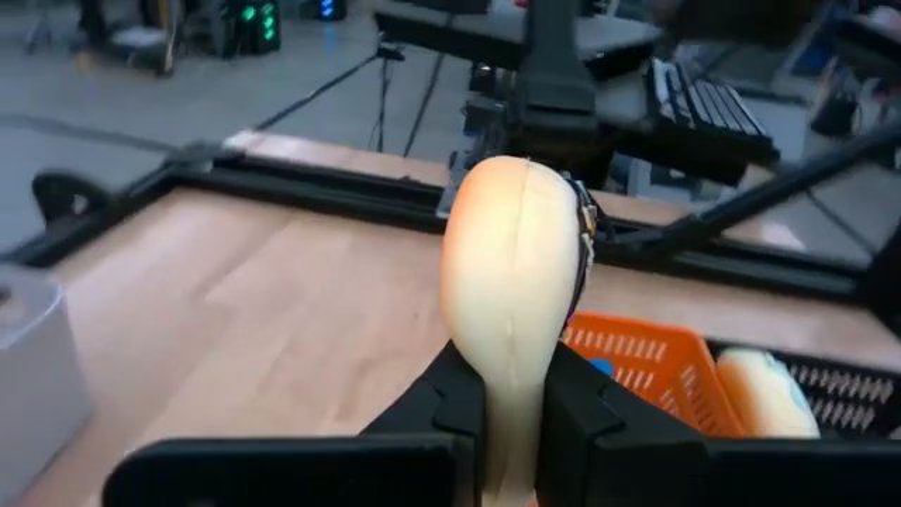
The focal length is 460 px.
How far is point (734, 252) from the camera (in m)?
0.482
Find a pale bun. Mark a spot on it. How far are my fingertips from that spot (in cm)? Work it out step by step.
Where the fingertips would meet: at (496, 337), depth ~ 11.0 cm
Pale bun: at (765, 393), depth ~ 23.2 cm
Forward = object depth - fingertip depth = 23.2 - 11.0 = 12.2 cm
Right of the fingertips ~ 15.0 cm
Down from the fingertips ~ 5.1 cm
Total distance = sqrt(forward**2 + right**2 + down**2) = sqrt(12.2**2 + 15.0**2 + 5.1**2) = 20.0 cm
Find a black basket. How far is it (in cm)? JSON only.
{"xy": [852, 393], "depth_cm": 30.3}
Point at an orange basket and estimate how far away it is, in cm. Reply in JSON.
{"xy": [655, 354], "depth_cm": 30.6}
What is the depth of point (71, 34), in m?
3.560
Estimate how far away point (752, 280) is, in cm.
45.1
